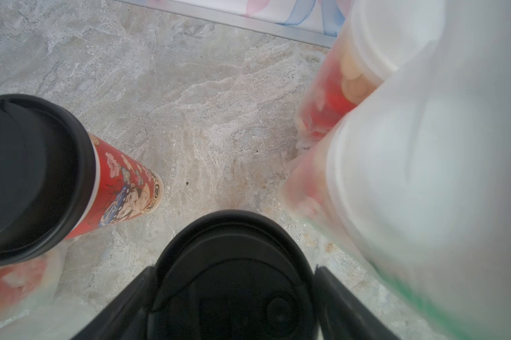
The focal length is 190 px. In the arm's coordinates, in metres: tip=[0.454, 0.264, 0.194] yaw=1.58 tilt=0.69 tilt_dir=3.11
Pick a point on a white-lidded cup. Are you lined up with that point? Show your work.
White-lidded cup: at (409, 173)
Where the gripper would land if lowered straight down: (241, 277)
Gap right in the picture ≈ 0.063 m
Gap up in the picture ≈ 0.042 m
Picture right, in the arm's axes = (cos(yaw), sin(yaw)) = (cos(1.58), sin(1.58)) = (-0.009, 1.000)
Picture up, in the arm's axes = (-sin(yaw), cos(yaw)) = (-1.000, -0.009)
Move = gap right * picture right + gap up * picture up = 0.063 * (-0.009, 1.000) + 0.042 * (-1.000, -0.009) = (-0.043, 0.063) m
New position = tip + move = (0.454, 0.264) + (-0.043, 0.063) = (0.411, 0.327) m
Length of the move = sqrt((-0.043)^2 + 0.063^2) = 0.076 m
Lined up (within 0.02 m)? 0.076 >= 0.02, so no
